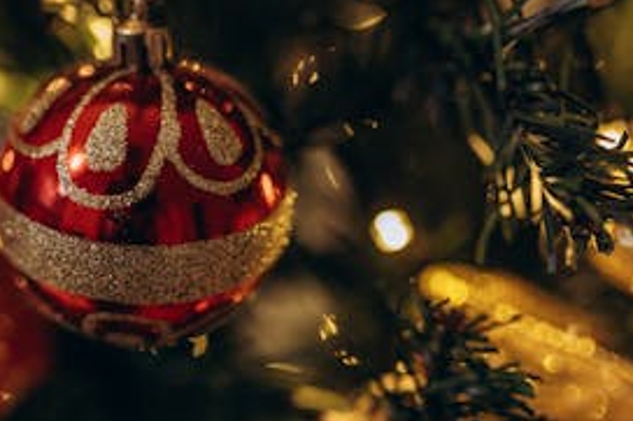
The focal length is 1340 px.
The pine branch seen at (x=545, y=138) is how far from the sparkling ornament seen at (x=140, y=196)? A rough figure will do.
Somewhere around 10 centimeters.
